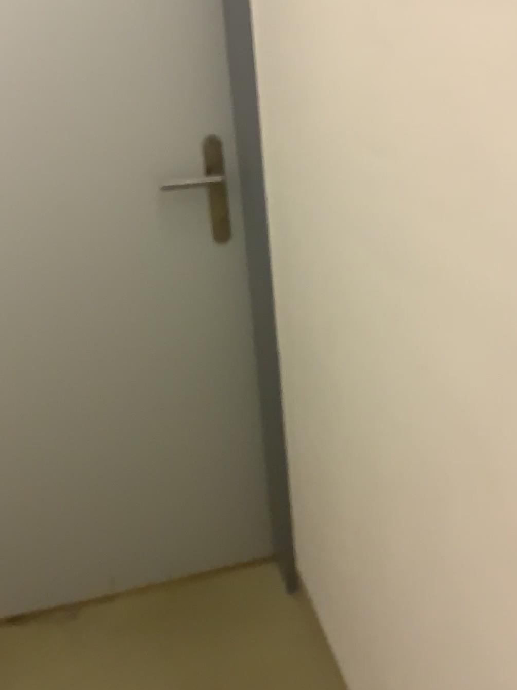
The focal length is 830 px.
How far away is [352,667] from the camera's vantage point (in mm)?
1639

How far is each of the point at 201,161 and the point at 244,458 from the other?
2.41 feet

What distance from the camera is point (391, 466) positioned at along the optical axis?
1171 millimetres

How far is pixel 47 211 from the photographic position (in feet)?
5.49

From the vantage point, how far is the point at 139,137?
1652 mm

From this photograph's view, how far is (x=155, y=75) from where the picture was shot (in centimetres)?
161

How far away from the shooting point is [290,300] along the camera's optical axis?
5.12ft

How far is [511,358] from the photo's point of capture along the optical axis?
78 cm

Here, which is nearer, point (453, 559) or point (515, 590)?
point (515, 590)

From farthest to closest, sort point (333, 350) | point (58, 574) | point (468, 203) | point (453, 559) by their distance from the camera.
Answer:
point (58, 574) > point (333, 350) > point (453, 559) > point (468, 203)

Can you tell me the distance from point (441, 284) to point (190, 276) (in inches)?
38.4

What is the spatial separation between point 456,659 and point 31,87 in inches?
48.1

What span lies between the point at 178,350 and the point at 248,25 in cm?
72

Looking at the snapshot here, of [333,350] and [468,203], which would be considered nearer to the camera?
[468,203]

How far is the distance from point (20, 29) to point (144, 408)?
0.85 metres

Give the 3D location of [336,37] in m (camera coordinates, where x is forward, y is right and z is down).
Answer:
(1.08, 0.10, -0.41)

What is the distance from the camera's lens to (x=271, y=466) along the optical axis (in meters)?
2.02

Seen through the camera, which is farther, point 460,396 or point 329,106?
point 329,106

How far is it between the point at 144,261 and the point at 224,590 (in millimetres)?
850

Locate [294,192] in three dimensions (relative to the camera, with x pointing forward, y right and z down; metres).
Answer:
(1.42, 0.06, -0.26)

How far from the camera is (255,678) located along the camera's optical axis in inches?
71.8

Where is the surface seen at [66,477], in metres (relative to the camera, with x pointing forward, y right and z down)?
(1.94, -0.44, 0.30)

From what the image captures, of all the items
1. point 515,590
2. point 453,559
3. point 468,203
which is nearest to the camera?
point 468,203
